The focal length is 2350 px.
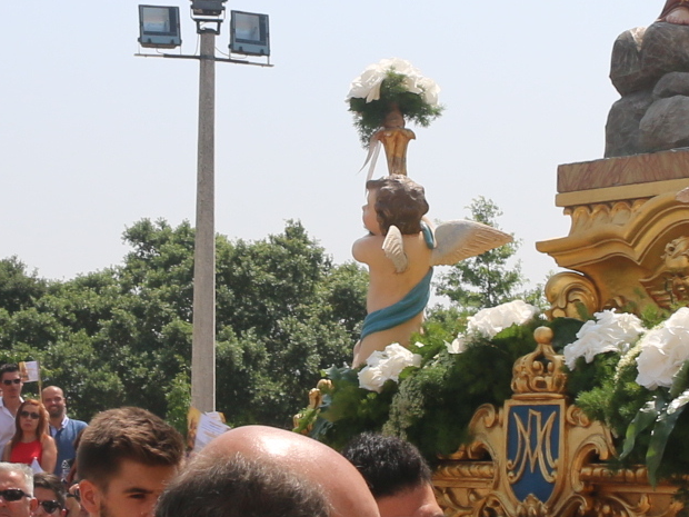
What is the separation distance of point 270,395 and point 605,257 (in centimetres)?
4190

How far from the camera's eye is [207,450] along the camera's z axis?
295cm

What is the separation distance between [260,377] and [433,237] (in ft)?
137

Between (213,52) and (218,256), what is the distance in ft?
87.9

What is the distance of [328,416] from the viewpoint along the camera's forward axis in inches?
289

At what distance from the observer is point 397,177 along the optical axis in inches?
316

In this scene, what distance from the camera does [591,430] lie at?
20.6 ft

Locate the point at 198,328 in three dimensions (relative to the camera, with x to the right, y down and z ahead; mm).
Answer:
(-1432, 683, 23014)

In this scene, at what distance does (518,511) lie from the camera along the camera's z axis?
21.4 feet

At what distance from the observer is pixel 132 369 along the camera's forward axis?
51.5 meters

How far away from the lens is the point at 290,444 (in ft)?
9.63

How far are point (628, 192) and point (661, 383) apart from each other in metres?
1.51

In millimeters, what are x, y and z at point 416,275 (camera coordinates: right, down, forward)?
(238, 54, 7803)

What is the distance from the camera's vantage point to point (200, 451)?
3027 millimetres

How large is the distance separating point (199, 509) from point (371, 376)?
4.33 metres

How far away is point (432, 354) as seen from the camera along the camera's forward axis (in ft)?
23.5

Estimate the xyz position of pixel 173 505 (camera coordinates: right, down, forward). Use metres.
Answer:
(-0.21, 0.30, 2.91)
